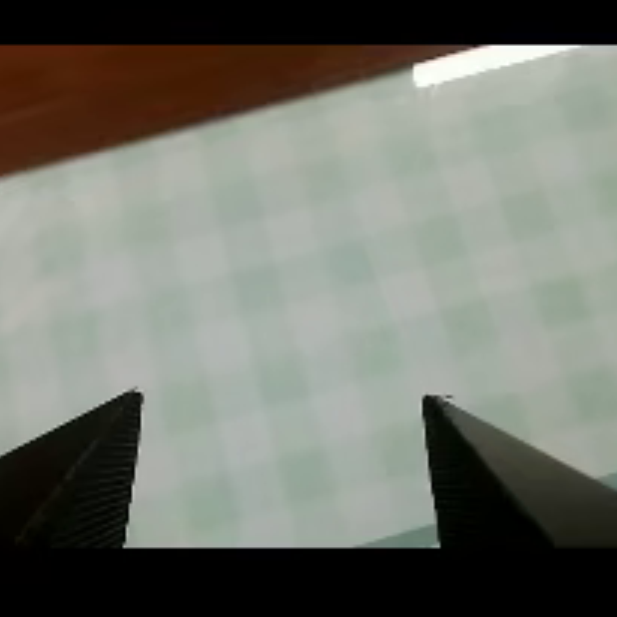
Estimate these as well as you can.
<question>Estimate the true distance between the surface at x=238, y=441 and the surface at x=543, y=339.
[A] 441 millimeters
[B] 256 millimeters</question>
<answer>[B]</answer>
<question>How far is the surface at x=399, y=522 from where the picture was taken?
[A] 188 millimeters
[B] 320 millimeters
[C] 546 millimeters</question>
<answer>[C]</answer>
<question>Would you say the surface at x=543, y=339 sits under 1000 millimeters away from the camera?
[A] Yes
[B] No</question>
<answer>[A]</answer>
<question>Please verify whether the lens is less than 360 millimeters from the surface at x=79, y=318.
[A] Yes
[B] No</question>
<answer>[B]</answer>
